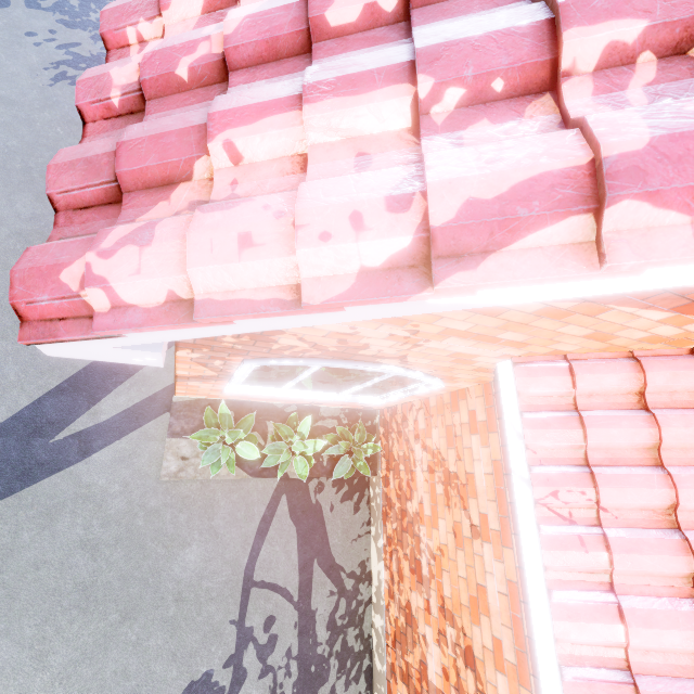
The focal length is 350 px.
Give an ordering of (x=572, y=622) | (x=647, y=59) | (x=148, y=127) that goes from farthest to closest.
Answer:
1. (x=572, y=622)
2. (x=148, y=127)
3. (x=647, y=59)

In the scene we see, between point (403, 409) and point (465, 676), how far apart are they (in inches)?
109

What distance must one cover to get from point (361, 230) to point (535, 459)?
2.21 meters

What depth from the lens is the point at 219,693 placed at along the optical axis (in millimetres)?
3926

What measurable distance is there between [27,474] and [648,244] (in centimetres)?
537

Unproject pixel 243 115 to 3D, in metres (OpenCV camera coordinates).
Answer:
(-0.40, -0.89, 1.33)

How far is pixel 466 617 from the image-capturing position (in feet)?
11.1

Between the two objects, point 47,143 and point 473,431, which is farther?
point 47,143

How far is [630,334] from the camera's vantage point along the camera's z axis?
221 cm

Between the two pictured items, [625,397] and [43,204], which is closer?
[625,397]

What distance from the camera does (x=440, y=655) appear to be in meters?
3.63

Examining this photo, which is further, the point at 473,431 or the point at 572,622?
the point at 473,431

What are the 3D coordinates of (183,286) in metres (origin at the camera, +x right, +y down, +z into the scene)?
(-0.58, -0.21, 1.24)

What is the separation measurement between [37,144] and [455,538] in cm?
727

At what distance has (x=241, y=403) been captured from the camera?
4.68m

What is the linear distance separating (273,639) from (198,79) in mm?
5552

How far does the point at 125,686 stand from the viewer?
11.9 ft

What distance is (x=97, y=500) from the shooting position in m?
3.95

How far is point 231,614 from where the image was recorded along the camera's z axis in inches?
165

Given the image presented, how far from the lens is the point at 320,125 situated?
1.25 meters

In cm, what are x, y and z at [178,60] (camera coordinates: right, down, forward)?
(-78, -133, 161)

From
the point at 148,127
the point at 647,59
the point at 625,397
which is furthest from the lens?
the point at 625,397

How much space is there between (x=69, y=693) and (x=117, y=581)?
96cm
